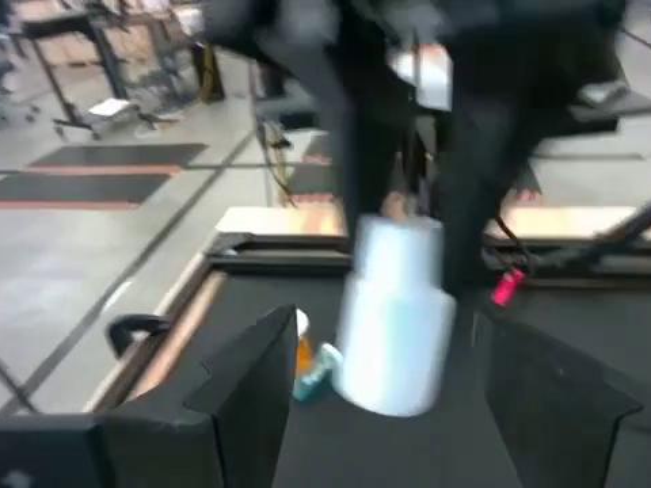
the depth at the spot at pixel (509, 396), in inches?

The camera is 3.3 in from the spot at pixel (509, 396).

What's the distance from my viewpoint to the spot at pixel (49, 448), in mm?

Looks like 36 mm.

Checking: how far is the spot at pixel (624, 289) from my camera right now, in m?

Around 0.518 m.

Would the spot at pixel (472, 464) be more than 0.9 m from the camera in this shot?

no

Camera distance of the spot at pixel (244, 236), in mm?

Estimated at 697 mm.

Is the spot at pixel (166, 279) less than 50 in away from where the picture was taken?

no

